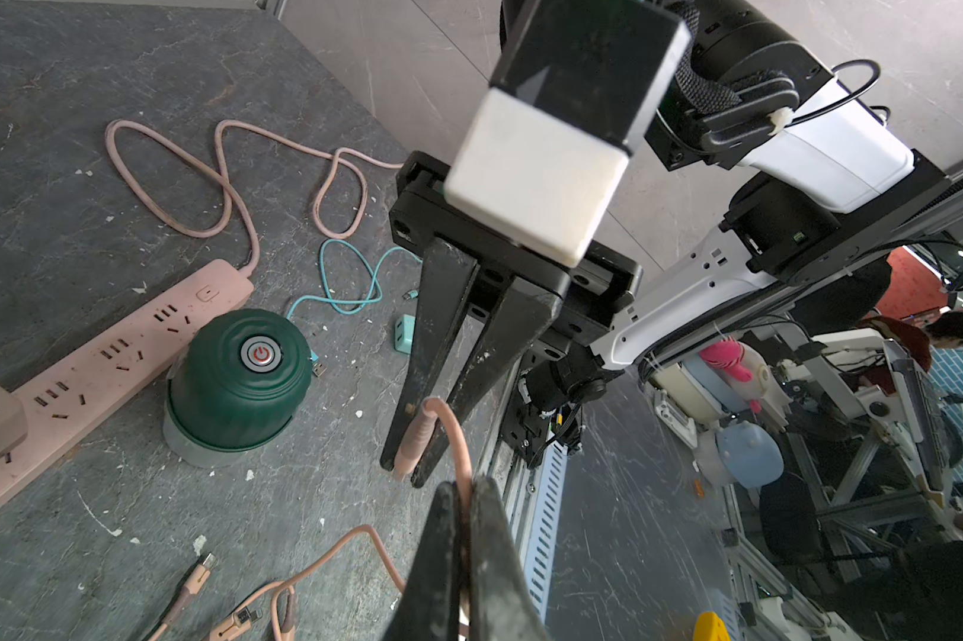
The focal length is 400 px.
<question>If the camera swivels sideways, in which direction, right or left, is the green grinder lost before it is ever centred?</question>
<answer>Right</answer>
<question>After a quarter turn clockwise, is the green grinder above or below the power strip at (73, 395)?</question>
<answer>Below</answer>
<question>Would a gripper nudging the power strip straight to the image's vertical midline push it left or right?</question>
<answer>Right</answer>
